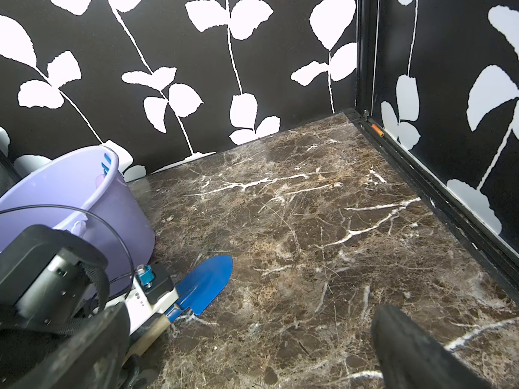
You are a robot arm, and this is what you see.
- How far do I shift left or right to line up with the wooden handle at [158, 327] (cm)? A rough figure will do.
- Left: 11 centimeters
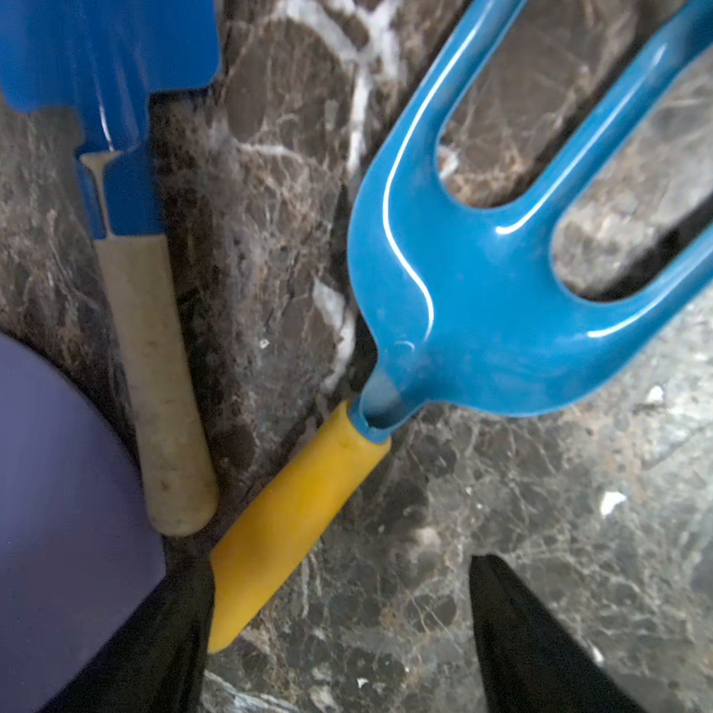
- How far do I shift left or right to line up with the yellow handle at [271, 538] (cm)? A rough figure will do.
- Left: 2 centimeters
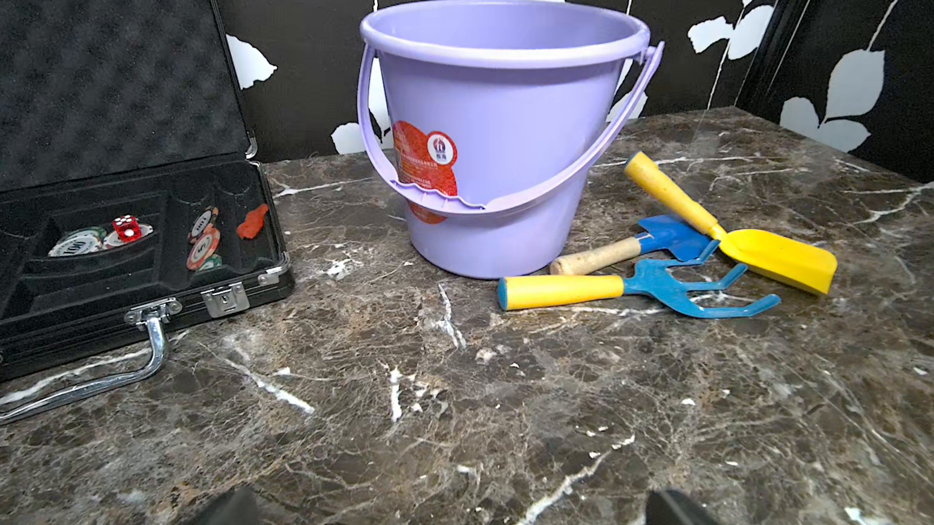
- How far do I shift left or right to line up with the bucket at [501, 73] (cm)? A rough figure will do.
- Right: 3 centimeters
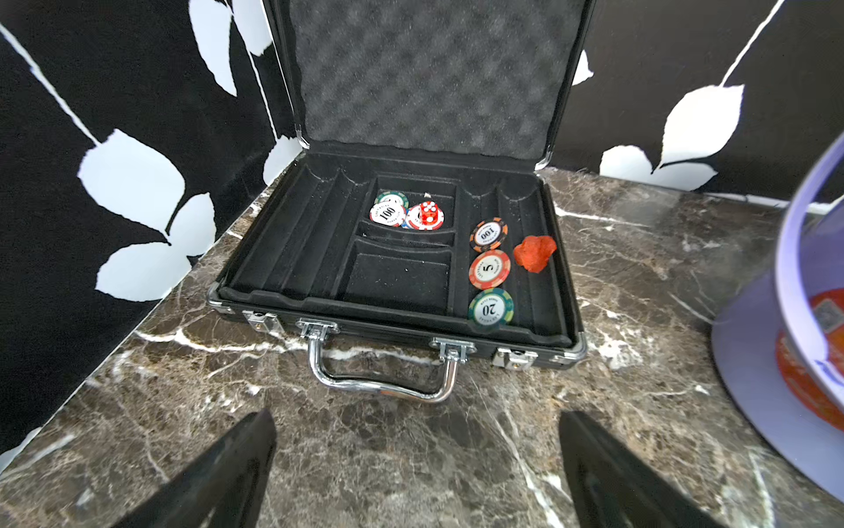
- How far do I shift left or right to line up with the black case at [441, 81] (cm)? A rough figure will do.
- Right: 3 centimeters
